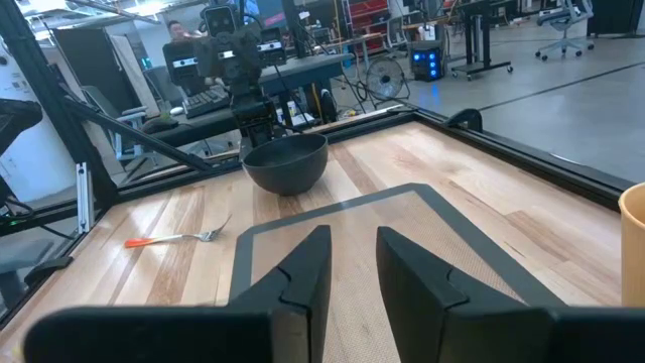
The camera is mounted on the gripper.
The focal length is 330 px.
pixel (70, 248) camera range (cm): 56.7
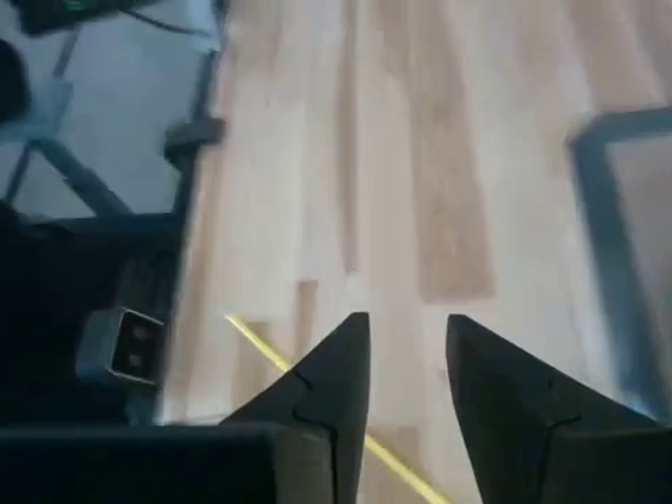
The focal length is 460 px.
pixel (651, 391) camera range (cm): 22.9
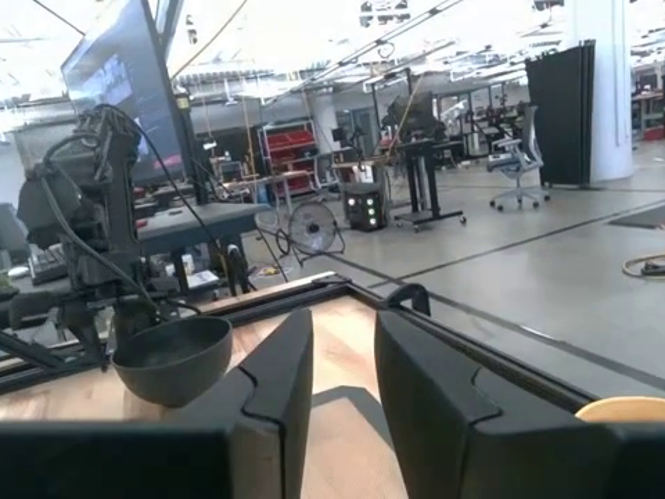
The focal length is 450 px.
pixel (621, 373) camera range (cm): 219.7
